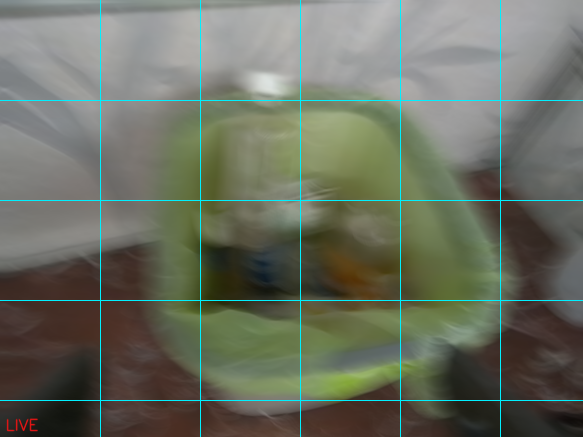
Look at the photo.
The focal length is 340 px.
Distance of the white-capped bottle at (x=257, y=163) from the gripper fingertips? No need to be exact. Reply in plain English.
I'd put it at 292 mm.
